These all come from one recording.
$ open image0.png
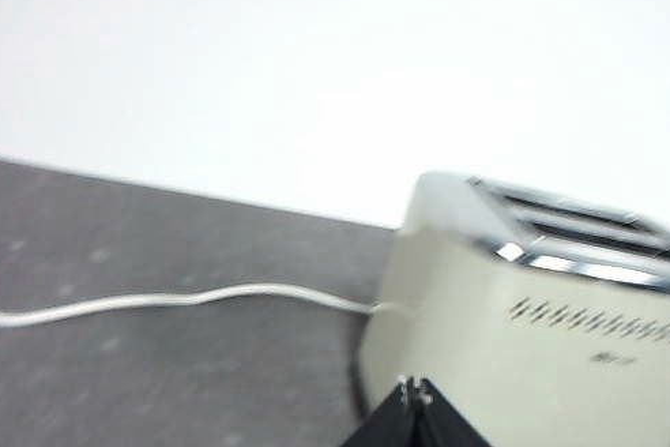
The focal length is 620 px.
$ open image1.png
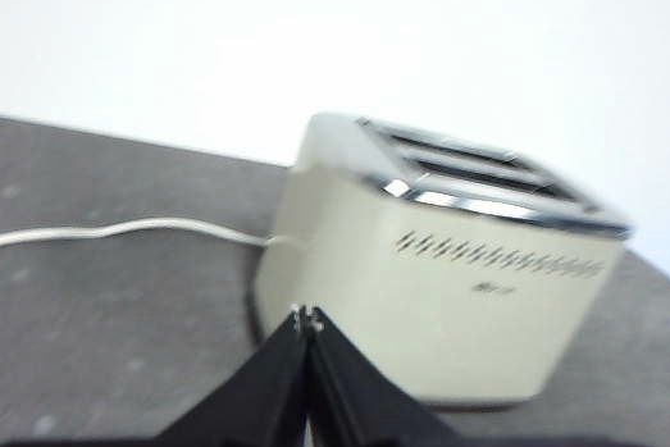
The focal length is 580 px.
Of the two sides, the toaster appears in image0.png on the right.
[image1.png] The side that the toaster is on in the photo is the right.
